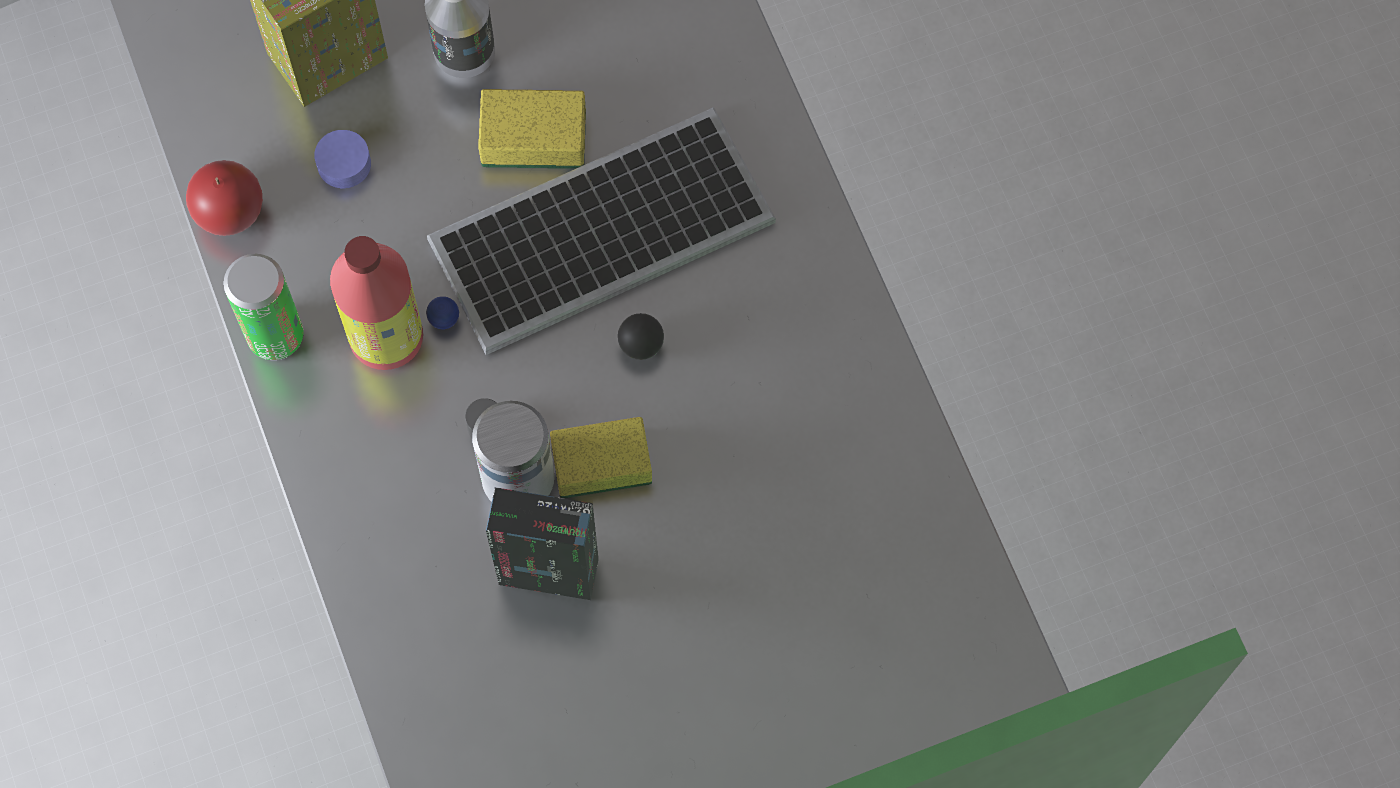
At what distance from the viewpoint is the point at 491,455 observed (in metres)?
2.239

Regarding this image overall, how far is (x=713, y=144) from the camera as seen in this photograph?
8.067ft

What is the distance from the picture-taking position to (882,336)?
2.411 metres

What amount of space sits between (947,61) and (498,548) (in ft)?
4.679

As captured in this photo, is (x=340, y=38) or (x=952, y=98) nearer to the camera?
(x=340, y=38)

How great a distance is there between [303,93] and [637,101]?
31.8 centimetres

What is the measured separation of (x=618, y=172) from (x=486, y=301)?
17.9cm

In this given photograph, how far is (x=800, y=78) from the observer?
134.34 inches

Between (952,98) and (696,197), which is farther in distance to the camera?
(952,98)

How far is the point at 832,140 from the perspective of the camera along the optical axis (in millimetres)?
3381

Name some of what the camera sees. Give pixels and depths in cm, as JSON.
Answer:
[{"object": "can", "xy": [513, 449], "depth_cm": 224.1}, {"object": "ball", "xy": [442, 312], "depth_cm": 238.4}]

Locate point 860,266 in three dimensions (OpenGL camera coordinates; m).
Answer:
(0.151, 0.120, -2.435)

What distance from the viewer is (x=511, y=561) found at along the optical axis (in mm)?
2245

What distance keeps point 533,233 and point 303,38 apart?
27.7cm

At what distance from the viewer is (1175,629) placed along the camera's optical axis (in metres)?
3.157

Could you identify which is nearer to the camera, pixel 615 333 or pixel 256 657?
pixel 615 333

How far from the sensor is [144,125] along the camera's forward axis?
133.17 inches

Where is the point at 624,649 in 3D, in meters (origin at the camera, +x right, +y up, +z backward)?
(-0.067, -0.227, -2.306)
